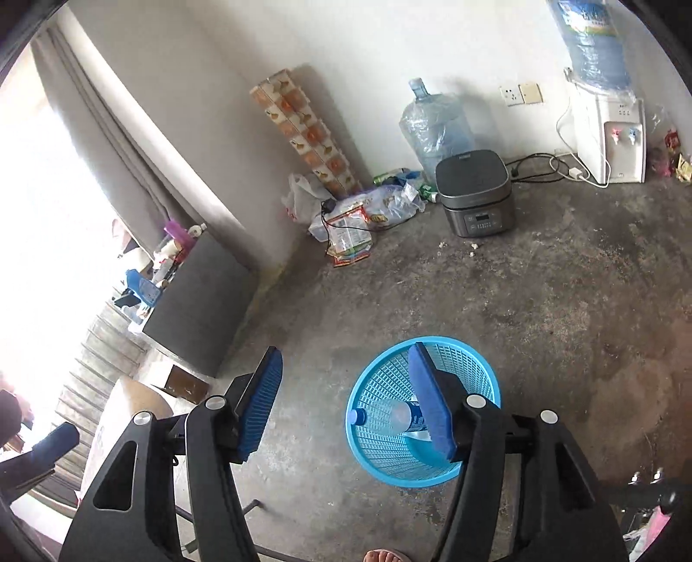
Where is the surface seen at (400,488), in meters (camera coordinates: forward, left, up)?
(0.455, -0.123, -0.445)

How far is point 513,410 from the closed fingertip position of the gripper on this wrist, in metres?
0.522

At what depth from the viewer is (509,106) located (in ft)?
2.502

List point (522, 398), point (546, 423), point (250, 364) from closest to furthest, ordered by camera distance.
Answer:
point (546, 423) → point (522, 398) → point (250, 364)

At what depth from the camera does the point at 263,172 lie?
4.009 ft

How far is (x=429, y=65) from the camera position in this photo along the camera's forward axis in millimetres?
777

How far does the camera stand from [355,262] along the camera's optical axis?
3.445 feet

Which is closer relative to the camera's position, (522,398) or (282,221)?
(522,398)

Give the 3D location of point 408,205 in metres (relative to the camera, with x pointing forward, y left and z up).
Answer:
(1.022, -0.259, 0.325)

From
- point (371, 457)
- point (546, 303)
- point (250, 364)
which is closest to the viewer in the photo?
point (371, 457)

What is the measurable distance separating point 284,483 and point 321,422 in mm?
226

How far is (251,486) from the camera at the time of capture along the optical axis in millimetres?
625

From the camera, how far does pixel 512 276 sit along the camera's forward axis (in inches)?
24.98

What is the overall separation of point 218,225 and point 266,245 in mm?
294

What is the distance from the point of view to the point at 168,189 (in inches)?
44.55

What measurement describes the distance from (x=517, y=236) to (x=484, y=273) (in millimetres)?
181

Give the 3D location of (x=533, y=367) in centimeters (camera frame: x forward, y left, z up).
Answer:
(46.4, -42.2, -18.0)

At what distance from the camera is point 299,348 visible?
0.909 meters

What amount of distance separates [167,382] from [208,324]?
1.102 feet

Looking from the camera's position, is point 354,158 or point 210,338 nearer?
point 210,338

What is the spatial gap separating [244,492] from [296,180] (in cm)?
136.2

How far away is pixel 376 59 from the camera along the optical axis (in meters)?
0.838

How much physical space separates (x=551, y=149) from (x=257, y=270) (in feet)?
5.350

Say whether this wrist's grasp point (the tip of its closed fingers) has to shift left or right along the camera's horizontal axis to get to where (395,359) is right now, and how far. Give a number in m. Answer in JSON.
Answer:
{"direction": "right", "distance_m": 0.092}

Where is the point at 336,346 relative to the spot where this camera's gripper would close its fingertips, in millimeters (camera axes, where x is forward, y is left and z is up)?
(698, 25, -152)

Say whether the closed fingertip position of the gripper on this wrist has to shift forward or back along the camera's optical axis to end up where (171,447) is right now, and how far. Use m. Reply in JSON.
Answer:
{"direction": "back", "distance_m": 0.071}
